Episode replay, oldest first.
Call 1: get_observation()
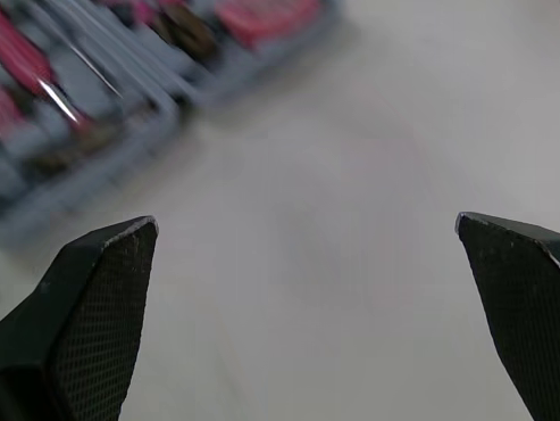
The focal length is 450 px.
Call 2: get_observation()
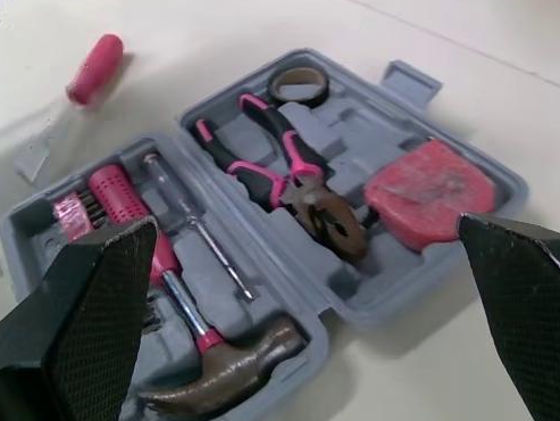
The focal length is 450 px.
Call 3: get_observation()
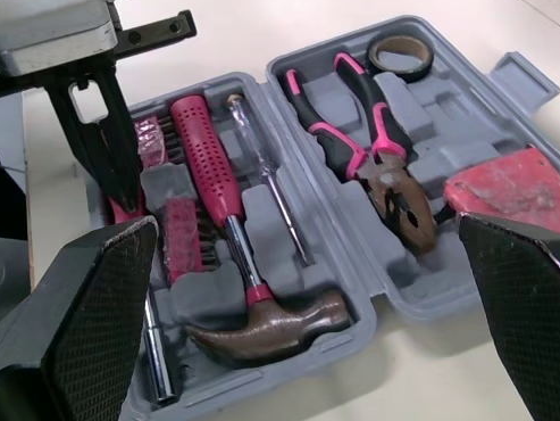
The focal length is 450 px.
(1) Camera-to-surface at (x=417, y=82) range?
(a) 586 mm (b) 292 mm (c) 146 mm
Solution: (b)
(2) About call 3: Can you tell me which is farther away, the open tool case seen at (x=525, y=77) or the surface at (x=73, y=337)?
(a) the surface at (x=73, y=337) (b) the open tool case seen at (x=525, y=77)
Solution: (b)
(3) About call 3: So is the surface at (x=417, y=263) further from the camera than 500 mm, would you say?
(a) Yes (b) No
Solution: (b)
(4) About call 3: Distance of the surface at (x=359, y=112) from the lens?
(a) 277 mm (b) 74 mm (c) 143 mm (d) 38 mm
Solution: (a)
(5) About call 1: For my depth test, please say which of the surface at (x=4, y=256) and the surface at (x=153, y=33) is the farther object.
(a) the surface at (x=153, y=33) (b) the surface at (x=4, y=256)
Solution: (a)
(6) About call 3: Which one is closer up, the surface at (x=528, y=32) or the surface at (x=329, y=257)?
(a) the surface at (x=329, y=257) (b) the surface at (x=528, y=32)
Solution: (a)
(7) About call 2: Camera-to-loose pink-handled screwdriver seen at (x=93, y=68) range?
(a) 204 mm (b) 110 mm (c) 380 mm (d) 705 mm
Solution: (c)
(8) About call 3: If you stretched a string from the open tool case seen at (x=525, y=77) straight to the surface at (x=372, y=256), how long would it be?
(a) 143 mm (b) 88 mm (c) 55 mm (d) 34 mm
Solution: (a)
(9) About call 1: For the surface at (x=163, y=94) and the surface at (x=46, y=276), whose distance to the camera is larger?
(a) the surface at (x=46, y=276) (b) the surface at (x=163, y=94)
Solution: (b)
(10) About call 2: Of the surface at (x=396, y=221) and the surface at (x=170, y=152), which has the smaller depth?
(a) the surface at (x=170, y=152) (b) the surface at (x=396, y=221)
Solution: (b)
